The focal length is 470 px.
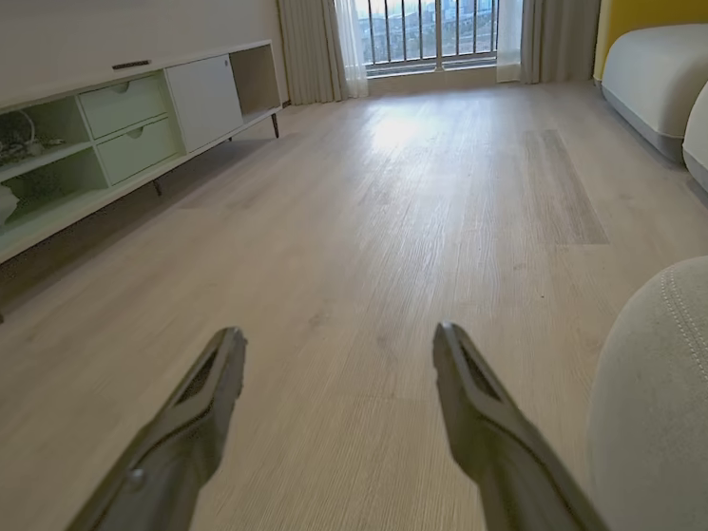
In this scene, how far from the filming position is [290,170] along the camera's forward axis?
2047 mm

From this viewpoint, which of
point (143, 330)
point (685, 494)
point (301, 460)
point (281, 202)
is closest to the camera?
point (685, 494)

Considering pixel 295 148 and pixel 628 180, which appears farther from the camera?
pixel 295 148

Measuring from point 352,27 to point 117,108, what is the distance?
7.690ft

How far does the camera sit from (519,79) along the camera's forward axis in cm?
329.4

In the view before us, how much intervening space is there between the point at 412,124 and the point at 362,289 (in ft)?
5.418

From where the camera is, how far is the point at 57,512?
0.667m

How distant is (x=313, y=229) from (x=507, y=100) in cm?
187.8

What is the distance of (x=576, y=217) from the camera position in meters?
1.309

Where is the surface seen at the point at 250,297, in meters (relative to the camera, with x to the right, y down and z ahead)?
(-0.254, 0.081, 1.143)

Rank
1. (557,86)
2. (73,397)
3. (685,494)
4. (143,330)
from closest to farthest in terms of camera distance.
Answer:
(685,494), (73,397), (143,330), (557,86)

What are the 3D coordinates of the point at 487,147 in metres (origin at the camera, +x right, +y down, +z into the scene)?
(0.557, -0.492, 1.997)

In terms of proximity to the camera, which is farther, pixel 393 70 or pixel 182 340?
pixel 393 70

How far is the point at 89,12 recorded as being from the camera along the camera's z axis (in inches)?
69.50

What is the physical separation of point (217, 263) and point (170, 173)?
1.140 metres

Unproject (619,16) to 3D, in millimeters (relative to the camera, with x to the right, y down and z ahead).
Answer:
(1307, -1229, 2335)

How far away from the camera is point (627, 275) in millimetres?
1034

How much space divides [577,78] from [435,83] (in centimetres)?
93.5

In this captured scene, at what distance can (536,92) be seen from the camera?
2.872 meters

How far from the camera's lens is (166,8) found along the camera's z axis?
7.177 feet

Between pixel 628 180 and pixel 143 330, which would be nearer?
pixel 143 330

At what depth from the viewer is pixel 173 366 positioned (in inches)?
37.08

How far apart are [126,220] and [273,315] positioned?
39.26 inches
